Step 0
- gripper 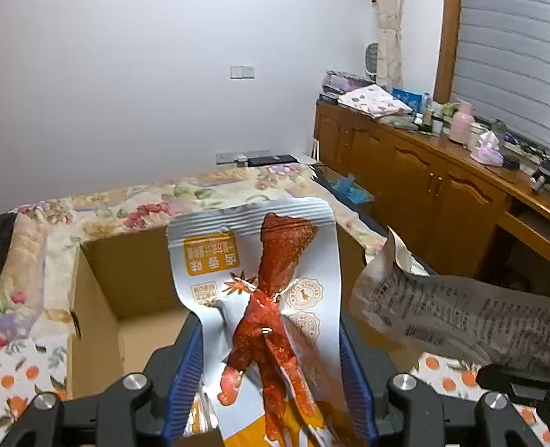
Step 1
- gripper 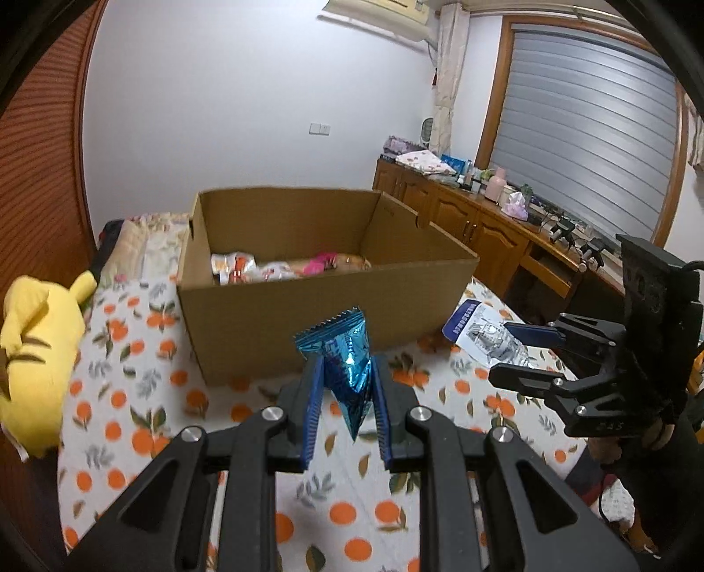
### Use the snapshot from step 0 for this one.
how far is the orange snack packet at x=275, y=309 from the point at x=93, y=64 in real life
distance from the point at x=93, y=64 to the orange snack packet at x=275, y=309 is roughly 6.6 feet

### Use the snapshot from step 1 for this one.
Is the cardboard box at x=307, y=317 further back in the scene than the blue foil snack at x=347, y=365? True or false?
true

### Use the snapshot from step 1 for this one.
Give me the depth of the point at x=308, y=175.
The point at x=308, y=175 lies at roughly 6.8 feet from the camera.

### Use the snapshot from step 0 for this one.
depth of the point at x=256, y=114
From the lens, the point at x=256, y=114 is about 7.0 feet away.

